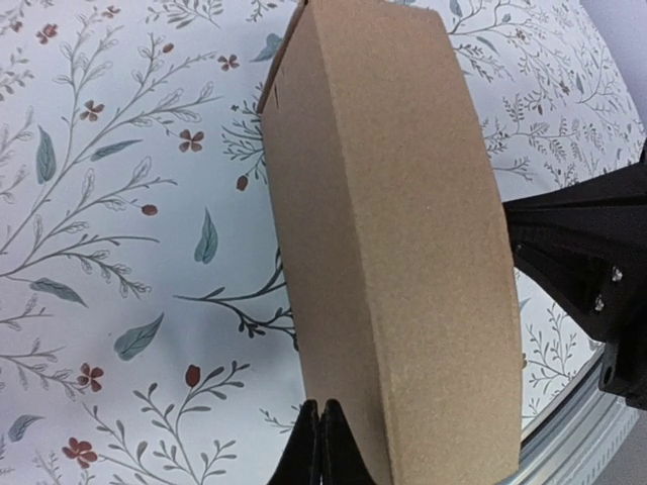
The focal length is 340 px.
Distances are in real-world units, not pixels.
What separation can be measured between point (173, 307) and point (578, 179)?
35.2cm

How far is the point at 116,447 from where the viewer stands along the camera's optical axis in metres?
0.13

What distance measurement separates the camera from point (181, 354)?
15.2cm

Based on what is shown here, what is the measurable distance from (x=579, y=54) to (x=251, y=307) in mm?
493

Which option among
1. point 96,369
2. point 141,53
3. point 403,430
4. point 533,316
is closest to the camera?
point 403,430

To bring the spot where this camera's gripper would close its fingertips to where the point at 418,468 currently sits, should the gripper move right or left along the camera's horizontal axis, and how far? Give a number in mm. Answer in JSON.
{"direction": "right", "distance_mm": 28}

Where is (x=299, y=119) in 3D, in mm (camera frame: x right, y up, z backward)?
(-7, 41, -116)

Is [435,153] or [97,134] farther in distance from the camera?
[97,134]

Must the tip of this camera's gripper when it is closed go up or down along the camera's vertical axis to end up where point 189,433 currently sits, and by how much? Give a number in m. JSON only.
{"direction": "down", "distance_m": 0.047}

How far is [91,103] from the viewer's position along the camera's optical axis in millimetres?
153

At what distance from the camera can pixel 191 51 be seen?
0.17m

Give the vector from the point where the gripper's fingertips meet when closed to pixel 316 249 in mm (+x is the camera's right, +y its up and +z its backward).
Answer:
(-1, 49, -25)

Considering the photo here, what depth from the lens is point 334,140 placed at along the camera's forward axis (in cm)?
9.2

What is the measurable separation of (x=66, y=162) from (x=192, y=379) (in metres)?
0.13

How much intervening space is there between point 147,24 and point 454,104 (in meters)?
0.19

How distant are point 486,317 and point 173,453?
0.16 m

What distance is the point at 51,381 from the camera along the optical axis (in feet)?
0.42

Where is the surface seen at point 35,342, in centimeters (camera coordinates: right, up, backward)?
(-14.5, -5.3, -12.9)

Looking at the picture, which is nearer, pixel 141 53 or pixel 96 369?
pixel 96 369

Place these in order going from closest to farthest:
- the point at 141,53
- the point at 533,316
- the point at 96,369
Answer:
1. the point at 96,369
2. the point at 141,53
3. the point at 533,316

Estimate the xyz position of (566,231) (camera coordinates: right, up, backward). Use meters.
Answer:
(0.092, 0.002, -0.106)

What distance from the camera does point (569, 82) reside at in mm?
293

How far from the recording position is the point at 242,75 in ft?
0.59

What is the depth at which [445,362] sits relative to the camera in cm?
8.8

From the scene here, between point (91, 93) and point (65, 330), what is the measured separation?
129 mm

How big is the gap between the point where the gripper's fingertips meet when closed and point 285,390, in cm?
7.8

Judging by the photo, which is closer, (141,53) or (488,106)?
(141,53)
